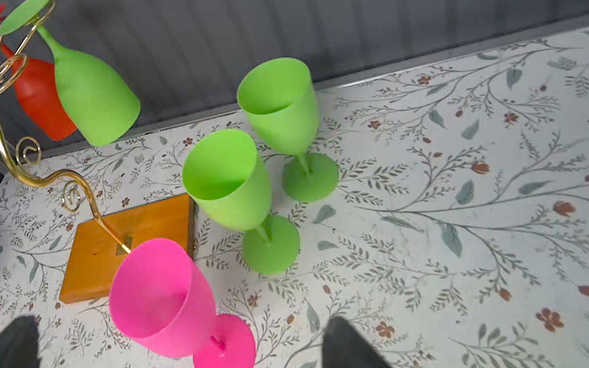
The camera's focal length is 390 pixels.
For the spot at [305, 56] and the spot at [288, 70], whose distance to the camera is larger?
Comparing the spot at [288, 70] and the spot at [305, 56], the more distant object is the spot at [305, 56].
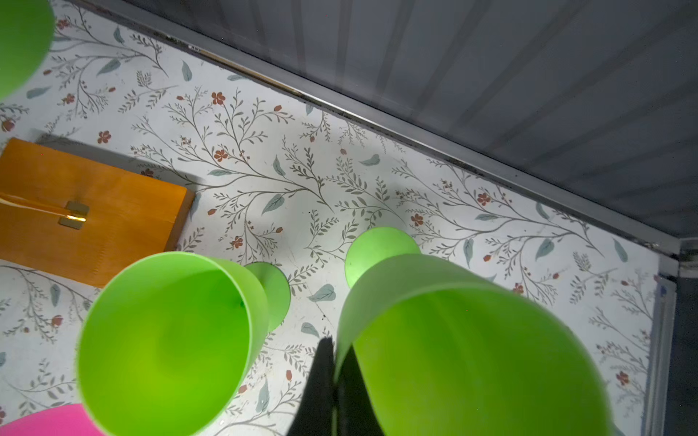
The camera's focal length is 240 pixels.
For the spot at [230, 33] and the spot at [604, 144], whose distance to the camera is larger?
Comparing the spot at [604, 144] and the spot at [230, 33], the more distant object is the spot at [230, 33].
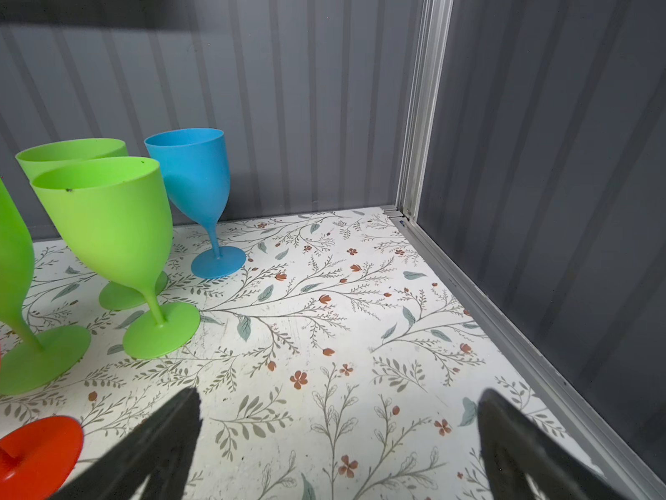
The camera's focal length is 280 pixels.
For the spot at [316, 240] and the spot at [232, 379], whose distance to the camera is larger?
Comparing the spot at [232, 379] and the spot at [316, 240], the more distant object is the spot at [316, 240].
